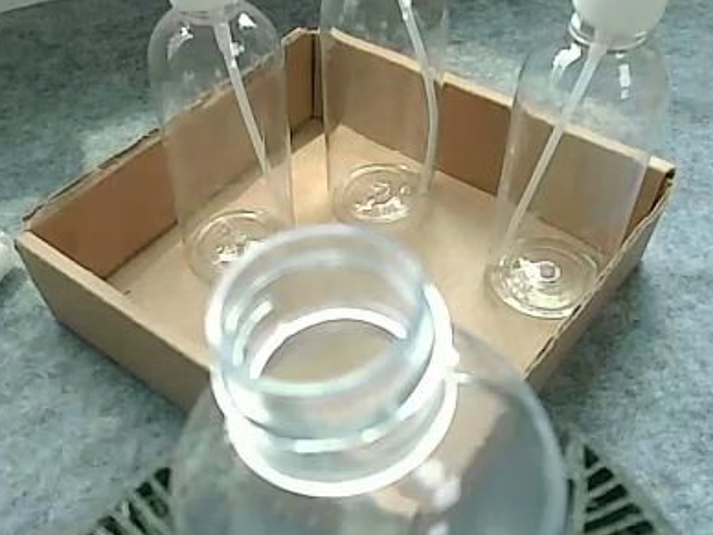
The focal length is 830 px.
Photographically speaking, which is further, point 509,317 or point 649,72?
point 509,317

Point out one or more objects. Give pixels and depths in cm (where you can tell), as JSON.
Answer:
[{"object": "box", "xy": [107, 298], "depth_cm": 23.9}, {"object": "upright open bottle", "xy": [344, 456]}]

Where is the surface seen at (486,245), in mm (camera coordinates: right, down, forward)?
(49, -8, 314)

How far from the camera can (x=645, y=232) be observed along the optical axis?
27.9 centimetres

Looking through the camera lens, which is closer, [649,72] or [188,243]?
[649,72]

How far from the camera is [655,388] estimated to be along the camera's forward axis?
0.27 meters

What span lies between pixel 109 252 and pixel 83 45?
166 millimetres

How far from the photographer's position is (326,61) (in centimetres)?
27.5

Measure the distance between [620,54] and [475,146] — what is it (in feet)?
0.35

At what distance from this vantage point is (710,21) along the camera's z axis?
1.384 ft

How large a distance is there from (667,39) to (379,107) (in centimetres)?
20.3

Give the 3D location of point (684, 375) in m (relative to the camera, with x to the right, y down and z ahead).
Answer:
(0.106, 0.035, 0.274)

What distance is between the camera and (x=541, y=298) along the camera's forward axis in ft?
0.93

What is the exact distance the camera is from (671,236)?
31.8 cm

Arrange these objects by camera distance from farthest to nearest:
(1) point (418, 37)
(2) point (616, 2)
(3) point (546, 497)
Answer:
(1) point (418, 37), (2) point (616, 2), (3) point (546, 497)

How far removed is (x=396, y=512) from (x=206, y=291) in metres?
0.22

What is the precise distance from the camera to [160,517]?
0.344 ft

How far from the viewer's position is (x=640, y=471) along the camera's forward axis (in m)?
0.25
